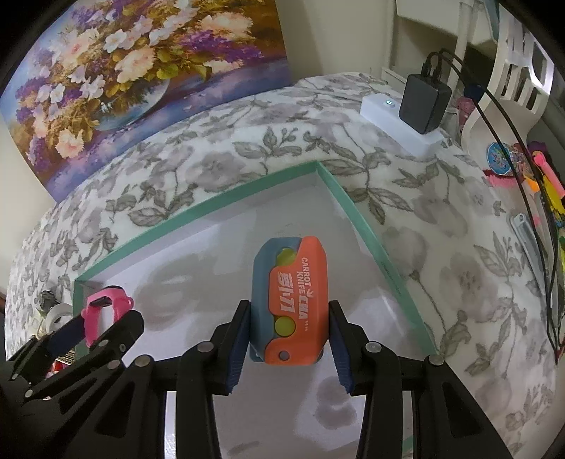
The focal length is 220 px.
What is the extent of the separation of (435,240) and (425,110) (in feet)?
0.466

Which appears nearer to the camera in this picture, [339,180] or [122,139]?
[339,180]

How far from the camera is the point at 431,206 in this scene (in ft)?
0.596

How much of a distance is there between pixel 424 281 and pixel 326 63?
47.7cm

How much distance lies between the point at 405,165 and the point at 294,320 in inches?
8.35

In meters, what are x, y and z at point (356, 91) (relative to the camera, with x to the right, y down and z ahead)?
(0.121, -0.269, 0.287)

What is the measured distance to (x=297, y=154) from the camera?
0.736 feet

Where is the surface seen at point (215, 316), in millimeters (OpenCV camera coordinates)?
(-55, 53, 157)

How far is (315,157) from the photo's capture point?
22.0 cm

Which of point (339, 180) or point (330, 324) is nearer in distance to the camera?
point (330, 324)

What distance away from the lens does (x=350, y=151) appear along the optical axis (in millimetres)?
220

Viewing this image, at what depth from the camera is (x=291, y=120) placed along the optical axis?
0.839 ft

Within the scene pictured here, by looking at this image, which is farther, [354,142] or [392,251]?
[354,142]

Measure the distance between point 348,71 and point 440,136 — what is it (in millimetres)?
328

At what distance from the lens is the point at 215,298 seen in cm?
16.4

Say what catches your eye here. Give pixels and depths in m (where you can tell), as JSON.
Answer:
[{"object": "black charger", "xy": [423, 102], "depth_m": 0.157}, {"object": "pink watch", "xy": [104, 308]}, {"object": "white power strip", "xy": [398, 127], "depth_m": 0.210}]

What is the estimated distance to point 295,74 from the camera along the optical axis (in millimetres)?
354

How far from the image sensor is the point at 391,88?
297mm
